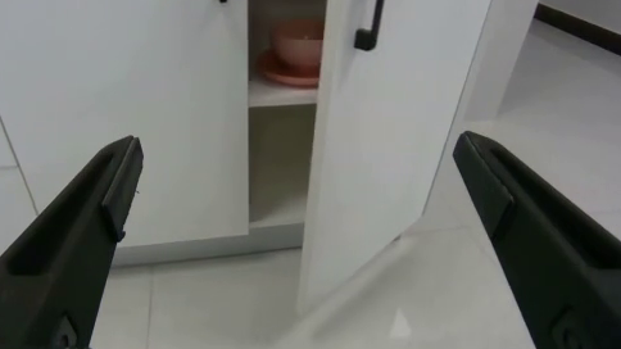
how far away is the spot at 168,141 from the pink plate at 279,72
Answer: About 9.6in
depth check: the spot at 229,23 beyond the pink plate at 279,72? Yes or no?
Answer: No
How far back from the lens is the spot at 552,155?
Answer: About 58.8in
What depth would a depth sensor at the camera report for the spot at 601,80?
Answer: About 78.3in
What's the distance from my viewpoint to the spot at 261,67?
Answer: About 32.1in
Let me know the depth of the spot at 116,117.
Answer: About 26.4in
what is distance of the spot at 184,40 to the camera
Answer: About 24.9in
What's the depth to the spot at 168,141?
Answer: About 28.4in
